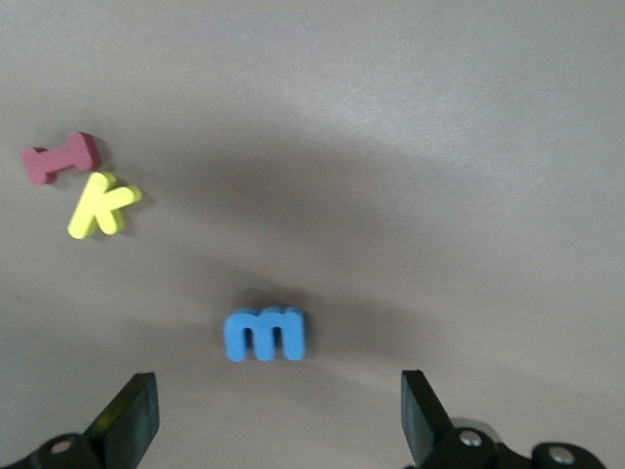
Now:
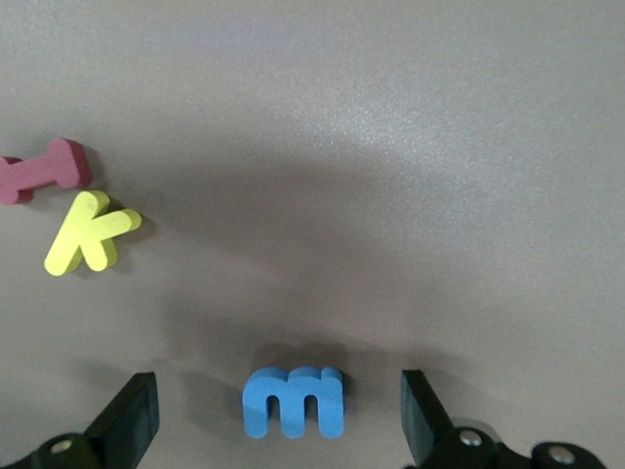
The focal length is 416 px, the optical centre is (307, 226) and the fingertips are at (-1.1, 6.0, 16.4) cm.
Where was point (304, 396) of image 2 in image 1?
[272, 328]
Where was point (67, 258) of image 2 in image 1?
[85, 225]
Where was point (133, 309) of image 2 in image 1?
[138, 264]
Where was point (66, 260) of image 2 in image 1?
[84, 227]
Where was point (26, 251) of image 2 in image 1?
[52, 220]
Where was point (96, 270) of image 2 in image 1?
[108, 234]
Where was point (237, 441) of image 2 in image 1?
[220, 363]
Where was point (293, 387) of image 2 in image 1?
[263, 320]
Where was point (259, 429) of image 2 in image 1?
[238, 354]
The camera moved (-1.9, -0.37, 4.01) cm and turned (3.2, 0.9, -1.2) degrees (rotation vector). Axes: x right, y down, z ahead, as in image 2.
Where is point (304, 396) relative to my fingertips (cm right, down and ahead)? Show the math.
Same point in image 1: (272, 328)
Lens distortion: small
Without the rotation = (272, 328) rotated by (-3.2, -0.9, 1.2) degrees = (262, 352)
Shift in y = 352 - 396 = -44 px
Pixels from centre = 352 - 226 = 126 px
Depth = (focal length · move down - pixels from centre · move ahead) / shift = (416 · (-0.37) - 126 · 4.01) / (-44) = (-153.92 - 505.26) / (-44) = -659.18 / (-44) = 15.0 cm
Right of the camera = (x - centre x) · depth / focal length = (304 - 307) · 15.0 / 416 = -0.1 cm
Down from the camera = (y - centre y) · depth / focal length = (396 - 226) · 15.0 / 416 = 6.1 cm
From the fingertips = (right, down, depth) - fingertips = (-0.1, 6.1, 15.0) - (-1.1, 6.0, 16.4) = (1.0, 0.1, -1.4) cm
Is that point where the fingertips would close? yes
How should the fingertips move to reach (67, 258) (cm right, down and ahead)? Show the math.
Same point in image 1: (85, 225)
Lens distortion: small, but the shift is too small to rely on once the turn is undone
Depth by eye ≈ 14.4 cm
Right of the camera = (x - centre x) · depth / focal length = (67 - 307) · 14.4 / 416 = -8.3 cm
Down from the camera = (y - centre y) · depth / focal length = (258 - 226) · 14.4 / 416 = 1.1 cm
From the fingertips = (right, down, depth) - fingertips = (-8.3, 1.1, 14.4) - (-1.1, 6.0, 16.4) = (-7.2, -4.9, -2.0) cm
Is that point where the fingertips would close? no
